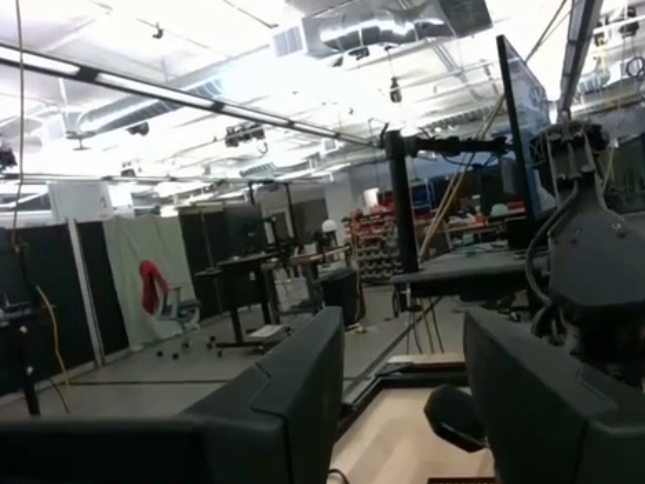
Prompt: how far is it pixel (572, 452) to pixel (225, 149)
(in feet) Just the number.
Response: 18.6

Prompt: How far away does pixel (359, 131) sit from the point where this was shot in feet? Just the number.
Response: 17.7

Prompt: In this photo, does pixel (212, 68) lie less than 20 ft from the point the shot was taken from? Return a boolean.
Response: True

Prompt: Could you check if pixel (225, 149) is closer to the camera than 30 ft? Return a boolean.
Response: True

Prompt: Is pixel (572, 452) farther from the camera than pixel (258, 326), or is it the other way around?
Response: pixel (258, 326)

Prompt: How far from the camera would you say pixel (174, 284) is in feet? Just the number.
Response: 15.9

